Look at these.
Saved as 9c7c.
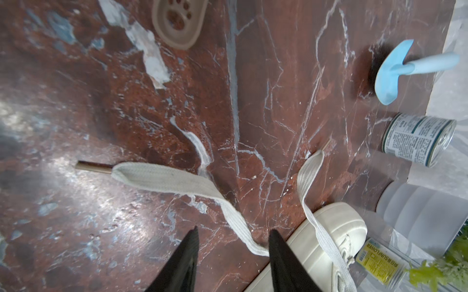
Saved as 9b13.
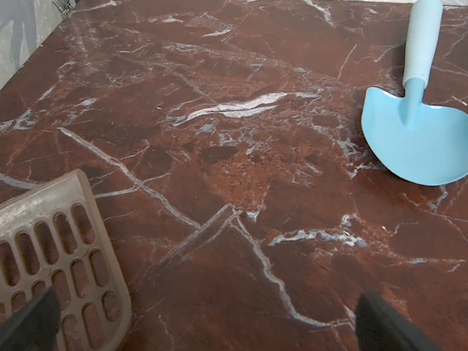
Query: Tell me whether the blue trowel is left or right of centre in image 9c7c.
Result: right
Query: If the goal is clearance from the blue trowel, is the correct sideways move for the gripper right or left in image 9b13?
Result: left
